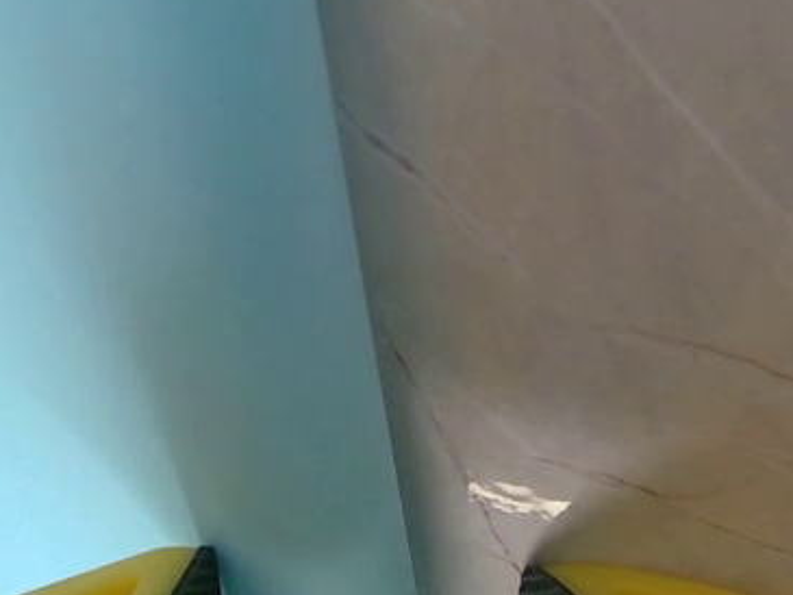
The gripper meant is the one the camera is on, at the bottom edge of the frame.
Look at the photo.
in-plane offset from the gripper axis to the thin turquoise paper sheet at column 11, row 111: left by 0.037 m, up by 0.049 m
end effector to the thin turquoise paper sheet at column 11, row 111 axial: 0.014 m
